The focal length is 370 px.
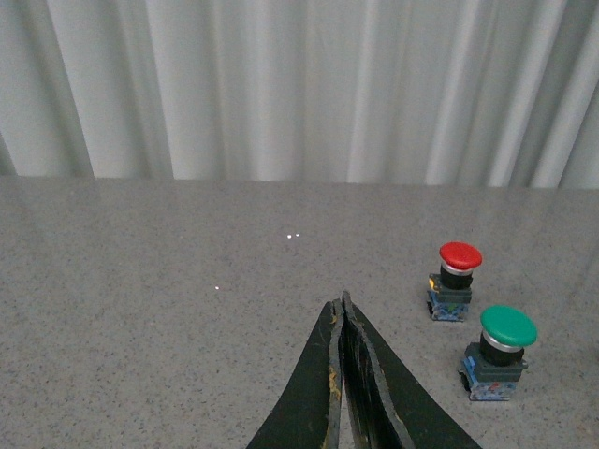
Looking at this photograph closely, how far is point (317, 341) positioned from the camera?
8.0 cm

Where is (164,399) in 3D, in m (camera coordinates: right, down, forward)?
(-0.108, 0.136, 0.298)

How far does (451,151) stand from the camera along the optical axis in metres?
0.643

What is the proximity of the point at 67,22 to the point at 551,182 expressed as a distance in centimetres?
84.2

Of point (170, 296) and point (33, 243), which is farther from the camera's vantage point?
point (33, 243)

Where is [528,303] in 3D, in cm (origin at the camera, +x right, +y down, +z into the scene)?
(24.7, 7.9, 40.0)

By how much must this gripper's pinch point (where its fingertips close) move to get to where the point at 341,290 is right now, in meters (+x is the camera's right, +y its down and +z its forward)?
(0.038, 0.046, 0.316)

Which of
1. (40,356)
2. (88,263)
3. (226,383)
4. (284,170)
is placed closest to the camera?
(226,383)

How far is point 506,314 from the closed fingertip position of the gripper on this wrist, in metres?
0.233

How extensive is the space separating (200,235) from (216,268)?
0.087 metres

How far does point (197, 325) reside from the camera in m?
0.370

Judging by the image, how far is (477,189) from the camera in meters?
0.661

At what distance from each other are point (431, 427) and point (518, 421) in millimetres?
291

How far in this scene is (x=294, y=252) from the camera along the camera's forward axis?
48.4 centimetres

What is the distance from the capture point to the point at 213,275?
44.1 cm

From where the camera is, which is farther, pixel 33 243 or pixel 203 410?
pixel 33 243

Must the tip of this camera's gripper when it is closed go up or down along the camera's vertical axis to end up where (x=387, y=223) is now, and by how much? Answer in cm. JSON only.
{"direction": "up", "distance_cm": 3.2}

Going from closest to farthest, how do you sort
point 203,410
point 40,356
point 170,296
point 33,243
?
point 203,410, point 40,356, point 170,296, point 33,243

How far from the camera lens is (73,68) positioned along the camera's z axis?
1.933ft

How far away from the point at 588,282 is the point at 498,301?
12.5cm

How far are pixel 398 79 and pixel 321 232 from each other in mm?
289

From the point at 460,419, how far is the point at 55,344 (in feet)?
1.181

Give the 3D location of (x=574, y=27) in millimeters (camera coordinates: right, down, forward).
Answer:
(415, -306, 560)

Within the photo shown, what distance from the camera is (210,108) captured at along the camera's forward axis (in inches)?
25.22

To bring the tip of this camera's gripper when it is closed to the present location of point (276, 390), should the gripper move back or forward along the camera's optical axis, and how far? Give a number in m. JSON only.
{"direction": "forward", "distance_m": 0.204}

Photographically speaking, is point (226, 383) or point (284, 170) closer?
point (226, 383)

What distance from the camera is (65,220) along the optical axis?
0.556 meters
